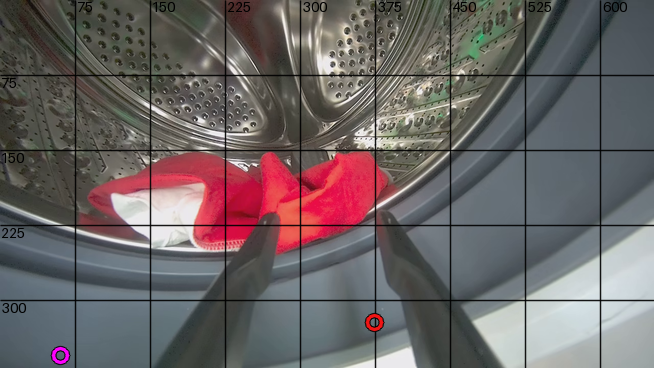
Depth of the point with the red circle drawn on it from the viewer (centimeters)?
12.2
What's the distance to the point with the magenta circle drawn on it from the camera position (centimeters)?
10.8
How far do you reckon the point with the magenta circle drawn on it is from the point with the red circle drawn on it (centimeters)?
15.3
